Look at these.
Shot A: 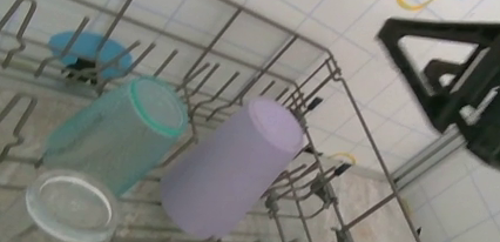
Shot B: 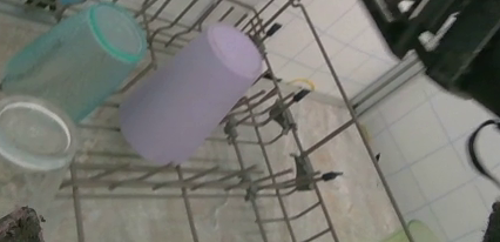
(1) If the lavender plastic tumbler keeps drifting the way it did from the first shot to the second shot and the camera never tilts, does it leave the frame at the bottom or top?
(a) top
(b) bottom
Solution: a
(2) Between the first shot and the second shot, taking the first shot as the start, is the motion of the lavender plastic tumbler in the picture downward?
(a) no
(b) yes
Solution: a
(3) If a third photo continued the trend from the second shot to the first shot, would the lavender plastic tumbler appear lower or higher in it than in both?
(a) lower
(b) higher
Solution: a
